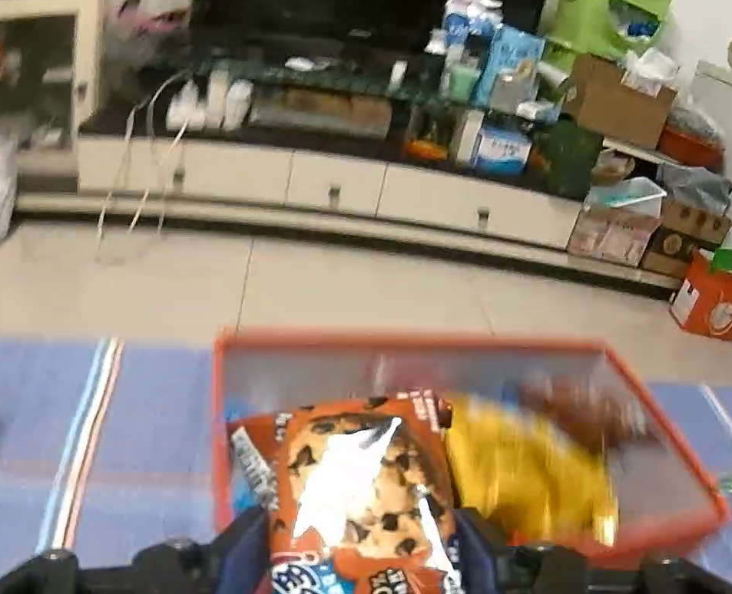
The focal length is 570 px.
Q1. Q: distance between the yellow packet at pixel (528,470) and the spot at (604,66)?
A1. 155.2 centimetres

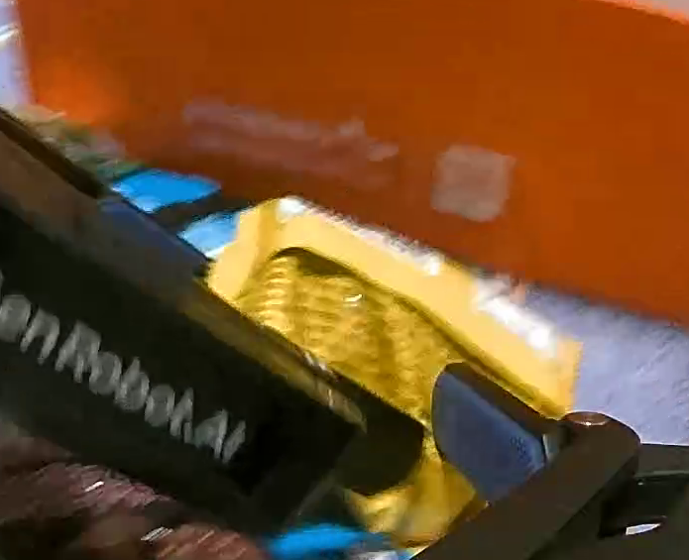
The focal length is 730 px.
Q2. Q: distance between the spot at (631,121) and the yellow snack packet at pixel (351,323)?
A2. 10.1 centimetres

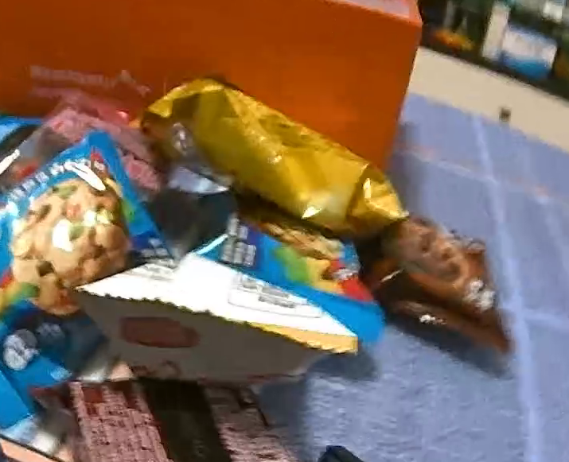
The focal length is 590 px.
Q3. Q: distance between the spot at (99,87) and the spot at (454,51)?
A3. 132.2 centimetres

